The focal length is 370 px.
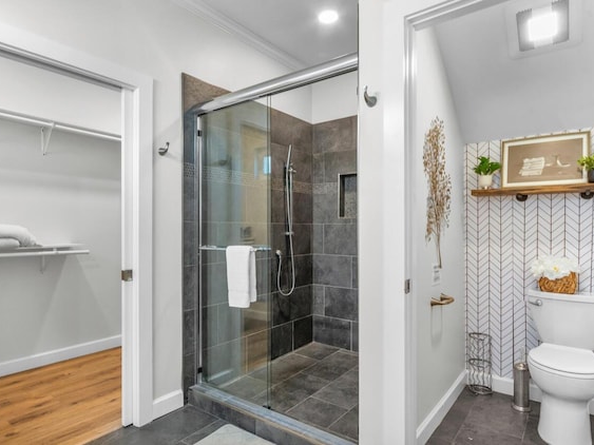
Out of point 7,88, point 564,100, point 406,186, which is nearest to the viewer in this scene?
point 406,186

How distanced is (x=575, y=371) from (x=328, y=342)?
1.99m

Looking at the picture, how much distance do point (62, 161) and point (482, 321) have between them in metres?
3.81

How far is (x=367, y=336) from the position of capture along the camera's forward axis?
1.70 m

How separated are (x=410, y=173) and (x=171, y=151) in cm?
155

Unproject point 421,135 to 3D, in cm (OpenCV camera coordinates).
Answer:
(66, -46, 198)

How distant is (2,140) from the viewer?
2912 millimetres

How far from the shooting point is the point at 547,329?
2394 mm

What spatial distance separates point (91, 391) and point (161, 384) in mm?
734

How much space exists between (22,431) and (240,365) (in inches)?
50.5

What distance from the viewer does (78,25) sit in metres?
1.94

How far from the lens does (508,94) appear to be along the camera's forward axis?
2.52 meters

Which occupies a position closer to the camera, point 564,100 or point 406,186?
point 406,186

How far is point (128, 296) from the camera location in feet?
7.21

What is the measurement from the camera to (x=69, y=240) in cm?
336

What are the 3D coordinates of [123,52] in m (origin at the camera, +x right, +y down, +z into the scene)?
(-1.02, -1.01, 2.14)

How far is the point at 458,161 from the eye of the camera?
8.91ft

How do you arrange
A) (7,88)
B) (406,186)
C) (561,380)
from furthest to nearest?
(7,88)
(561,380)
(406,186)

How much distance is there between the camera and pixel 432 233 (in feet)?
6.99

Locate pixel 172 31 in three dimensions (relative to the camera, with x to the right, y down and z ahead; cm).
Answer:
(-82, -127, 241)

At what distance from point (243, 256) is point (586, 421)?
211 cm

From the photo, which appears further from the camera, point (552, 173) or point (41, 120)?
point (41, 120)
